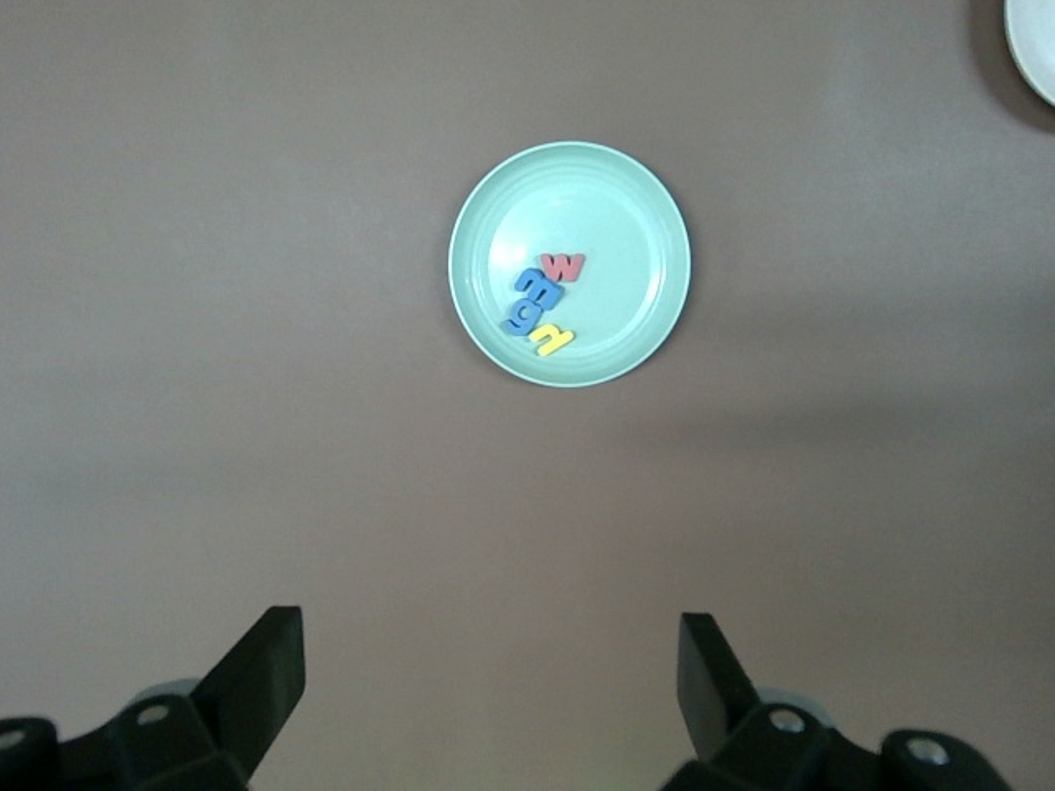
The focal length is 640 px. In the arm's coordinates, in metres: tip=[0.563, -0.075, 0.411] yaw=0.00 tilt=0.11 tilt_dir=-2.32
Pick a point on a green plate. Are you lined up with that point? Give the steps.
Green plate: pixel (569, 198)
Spot straight below the gripper: (555, 394)
Gap right in the picture ≈ 0.014 m
Gap up in the picture ≈ 0.168 m
Picture right, in the arm's axes = (cos(yaw), sin(yaw)) = (cos(0.00), sin(0.00)) = (1.000, 0.000)
Picture up, in the arm's axes = (-sin(yaw), cos(yaw)) = (0.000, 1.000)
Move = gap right * picture right + gap up * picture up = 0.014 * (1.000, 0.000) + 0.168 * (0.000, 1.000) = (0.014, 0.168) m
Goal = tip + move = (0.563, -0.075) + (0.014, 0.168) = (0.577, 0.093) m
Distance to move = sqrt(0.014^2 + 0.168^2) = 0.169 m
Lined up (within 0.02 m)? 0.169 >= 0.02, so no
